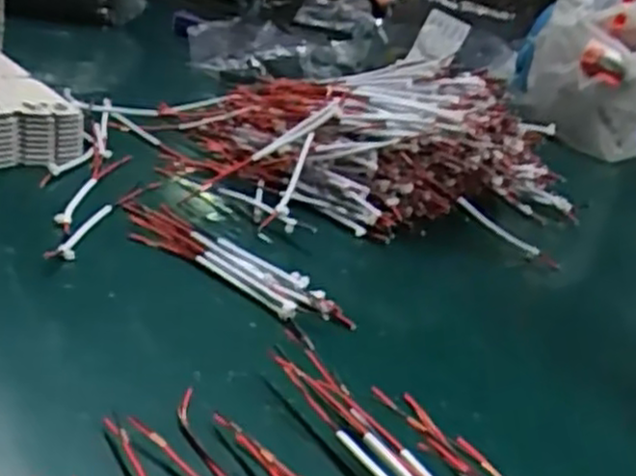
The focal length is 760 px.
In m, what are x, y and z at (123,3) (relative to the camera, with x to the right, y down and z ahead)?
(-0.248, -0.300, 0.966)

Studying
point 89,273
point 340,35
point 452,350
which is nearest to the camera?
point 89,273

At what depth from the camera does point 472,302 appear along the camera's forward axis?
2.148 feet

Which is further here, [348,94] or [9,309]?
[348,94]

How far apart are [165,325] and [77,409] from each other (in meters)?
0.083

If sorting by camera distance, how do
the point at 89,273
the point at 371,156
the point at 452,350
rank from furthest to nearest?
the point at 452,350, the point at 371,156, the point at 89,273

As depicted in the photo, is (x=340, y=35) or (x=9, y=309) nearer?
(x=9, y=309)

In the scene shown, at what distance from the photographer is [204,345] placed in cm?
39.0

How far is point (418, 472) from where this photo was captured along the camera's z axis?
305 millimetres

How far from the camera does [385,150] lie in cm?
54.9

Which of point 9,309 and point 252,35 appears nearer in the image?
point 9,309

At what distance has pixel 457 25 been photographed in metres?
0.797

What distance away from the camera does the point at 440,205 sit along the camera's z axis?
567 mm

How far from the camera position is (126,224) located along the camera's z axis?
1.592 feet

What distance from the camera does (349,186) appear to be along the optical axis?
0.551m

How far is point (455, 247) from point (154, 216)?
0.788ft

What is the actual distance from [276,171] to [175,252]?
13.3cm

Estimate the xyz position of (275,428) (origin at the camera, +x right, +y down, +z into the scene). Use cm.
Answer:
(-2.0, 8.7, 35.0)

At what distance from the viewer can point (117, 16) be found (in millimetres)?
978

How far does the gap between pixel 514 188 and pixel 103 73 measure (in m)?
0.575

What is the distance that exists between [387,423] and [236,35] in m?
0.639

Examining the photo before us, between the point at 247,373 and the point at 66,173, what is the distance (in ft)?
0.789

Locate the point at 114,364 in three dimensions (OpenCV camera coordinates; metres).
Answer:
(-0.097, 0.060, 0.363)
